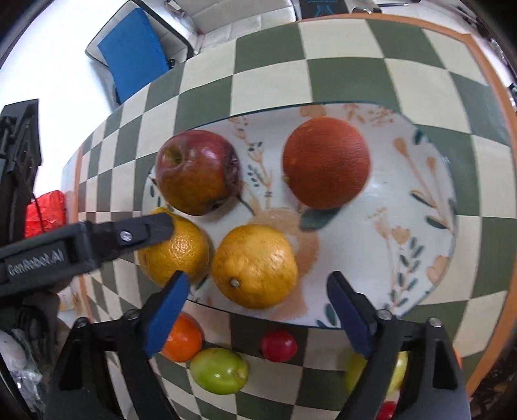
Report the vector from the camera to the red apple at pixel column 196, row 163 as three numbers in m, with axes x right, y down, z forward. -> -0.038, -0.035, 0.118
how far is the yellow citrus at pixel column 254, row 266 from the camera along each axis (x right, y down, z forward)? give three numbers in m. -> -0.002, 0.025, 0.103
